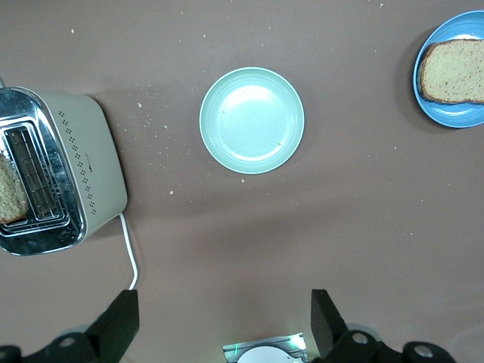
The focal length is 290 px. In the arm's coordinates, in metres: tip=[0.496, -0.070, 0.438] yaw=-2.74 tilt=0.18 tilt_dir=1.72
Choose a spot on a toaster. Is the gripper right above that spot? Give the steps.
Toaster: pixel (56, 139)
Going straight down, the gripper lands at: (249, 159)
Error right in the picture ≈ -0.270 m
Error up in the picture ≈ 0.061 m
Picture right, in the arm's axes = (cos(yaw), sin(yaw)) = (cos(-2.74), sin(-2.74)) = (-0.920, -0.391)
Picture up, in the arm's axes = (-sin(yaw), cos(yaw)) = (0.391, -0.920)
Move = error right · picture right + error up · picture up = -0.270 · (-0.920, -0.391) + 0.061 · (0.391, -0.920) = (0.272, 0.049) m
Goal = tip + move = (0.496, -0.070) + (0.272, 0.049) = (0.768, -0.021) m
Length of the move = √(0.272² + 0.049²) = 0.276 m
Lined up (within 0.02 m)? 0.276 ≥ 0.02, so no
